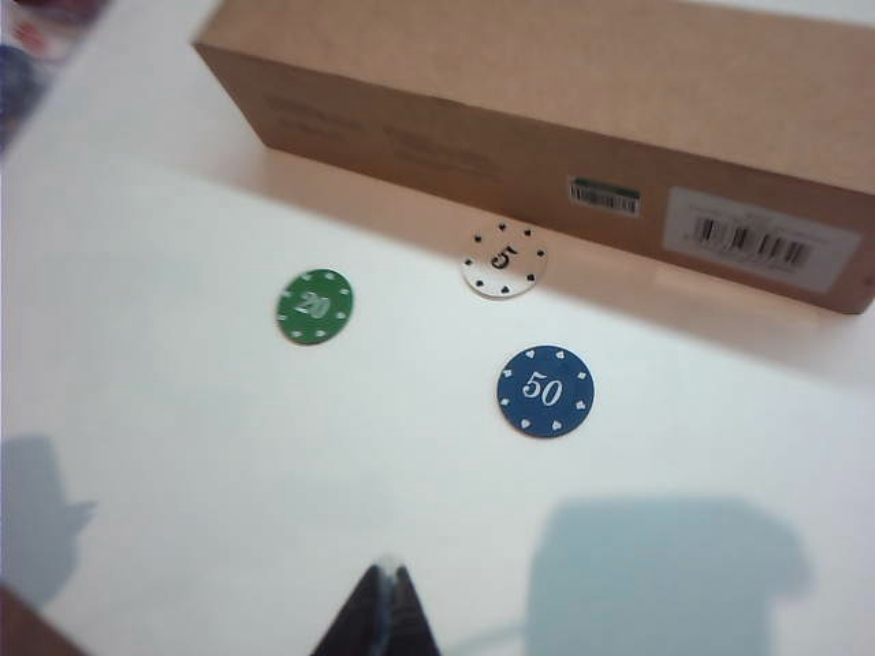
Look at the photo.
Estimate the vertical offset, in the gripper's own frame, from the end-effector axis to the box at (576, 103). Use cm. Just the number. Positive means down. -3.5
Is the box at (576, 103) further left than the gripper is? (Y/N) N
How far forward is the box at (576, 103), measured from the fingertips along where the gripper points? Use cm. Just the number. 16.3
